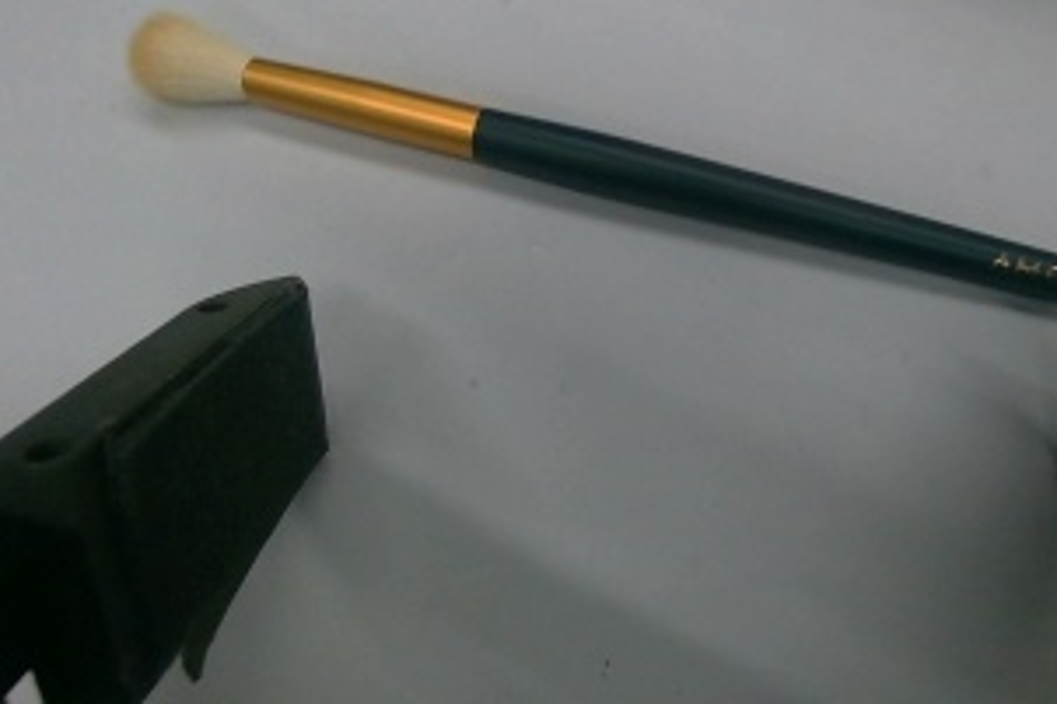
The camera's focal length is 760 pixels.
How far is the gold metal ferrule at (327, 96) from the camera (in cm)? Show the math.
True size: about 3.3 cm
Opposite edges: (242, 75), (469, 132)
Size in the image = sqrt((469 - 242)^2 + (132 - 75)^2) = 234 px
Distance = focal length * true size / size in the image = 760 * 3.3 / 234 = 10.7 cm
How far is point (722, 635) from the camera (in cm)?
8.9
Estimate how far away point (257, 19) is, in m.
0.119
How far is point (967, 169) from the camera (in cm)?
11.1
